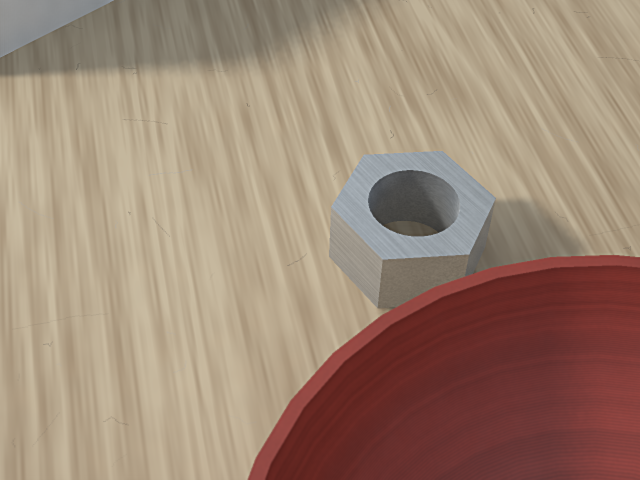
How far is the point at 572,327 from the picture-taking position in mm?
223

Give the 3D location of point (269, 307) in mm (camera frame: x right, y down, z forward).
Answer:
(-14, 18, 266)

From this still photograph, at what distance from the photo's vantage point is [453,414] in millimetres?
220

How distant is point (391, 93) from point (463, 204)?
74 millimetres

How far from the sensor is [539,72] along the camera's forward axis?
33.5cm

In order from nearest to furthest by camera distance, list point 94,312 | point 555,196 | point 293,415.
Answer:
point 293,415, point 94,312, point 555,196

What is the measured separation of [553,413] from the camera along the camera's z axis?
0.23m

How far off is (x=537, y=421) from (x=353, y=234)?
0.222 ft

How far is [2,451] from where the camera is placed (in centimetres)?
23.6

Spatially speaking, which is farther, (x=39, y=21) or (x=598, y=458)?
(x=39, y=21)

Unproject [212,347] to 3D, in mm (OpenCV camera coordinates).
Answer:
(-28, 28, 257)

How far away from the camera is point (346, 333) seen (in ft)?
0.86

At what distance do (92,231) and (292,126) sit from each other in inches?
2.85

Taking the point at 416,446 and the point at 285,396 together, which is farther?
the point at 285,396

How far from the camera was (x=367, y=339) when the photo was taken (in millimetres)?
200

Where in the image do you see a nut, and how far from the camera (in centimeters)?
[413,199], 28.1 centimeters

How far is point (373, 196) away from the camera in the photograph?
0.895 ft

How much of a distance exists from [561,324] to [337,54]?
0.15 metres
